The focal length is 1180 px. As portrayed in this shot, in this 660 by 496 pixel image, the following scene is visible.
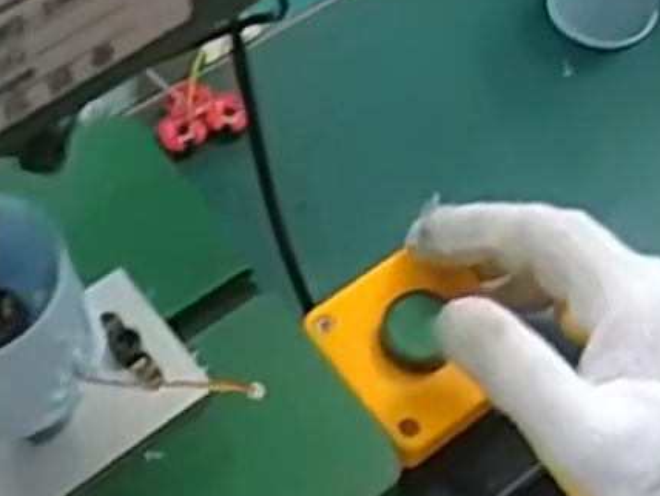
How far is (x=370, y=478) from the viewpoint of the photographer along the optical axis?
1.362ft

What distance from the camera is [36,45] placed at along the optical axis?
0.560ft

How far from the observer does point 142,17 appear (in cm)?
18.2

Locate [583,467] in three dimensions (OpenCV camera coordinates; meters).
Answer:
(0.085, 0.073, 0.395)

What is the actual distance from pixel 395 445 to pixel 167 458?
0.079 meters

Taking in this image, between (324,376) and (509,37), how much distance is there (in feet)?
0.817

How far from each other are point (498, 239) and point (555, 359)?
0.155 feet

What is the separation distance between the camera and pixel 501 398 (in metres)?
0.398

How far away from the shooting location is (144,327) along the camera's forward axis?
42.8 centimetres

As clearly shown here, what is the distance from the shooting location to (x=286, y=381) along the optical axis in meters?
0.431

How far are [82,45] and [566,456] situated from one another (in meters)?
0.265

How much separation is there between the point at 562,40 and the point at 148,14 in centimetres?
43.8

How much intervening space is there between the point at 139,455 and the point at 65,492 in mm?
27

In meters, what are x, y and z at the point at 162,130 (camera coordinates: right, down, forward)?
(-0.077, -0.055, 0.551)

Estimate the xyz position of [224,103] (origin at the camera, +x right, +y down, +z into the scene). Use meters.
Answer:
(-0.049, -0.068, 0.557)

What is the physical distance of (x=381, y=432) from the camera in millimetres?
420

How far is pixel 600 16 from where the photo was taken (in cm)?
57.8

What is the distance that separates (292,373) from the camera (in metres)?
0.432
